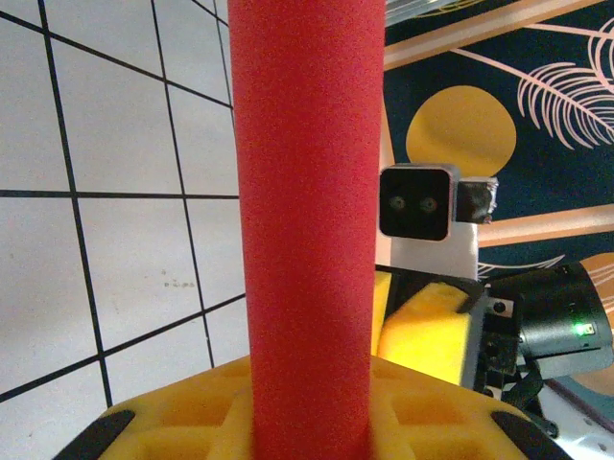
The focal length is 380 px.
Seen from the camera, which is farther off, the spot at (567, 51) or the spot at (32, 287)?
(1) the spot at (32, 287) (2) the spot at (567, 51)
(2) the spot at (567, 51)
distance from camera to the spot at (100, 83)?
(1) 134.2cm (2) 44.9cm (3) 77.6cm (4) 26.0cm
(4) 26.0cm
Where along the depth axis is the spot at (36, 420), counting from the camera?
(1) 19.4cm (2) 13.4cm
(1) 19.4cm
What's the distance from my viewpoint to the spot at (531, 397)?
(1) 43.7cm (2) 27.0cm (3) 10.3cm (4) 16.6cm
(2) 27.0cm
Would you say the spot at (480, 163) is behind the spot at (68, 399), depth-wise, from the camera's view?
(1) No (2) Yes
(2) Yes
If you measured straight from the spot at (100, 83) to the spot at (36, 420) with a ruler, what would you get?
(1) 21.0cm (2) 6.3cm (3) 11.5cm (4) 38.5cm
(1) 21.0cm
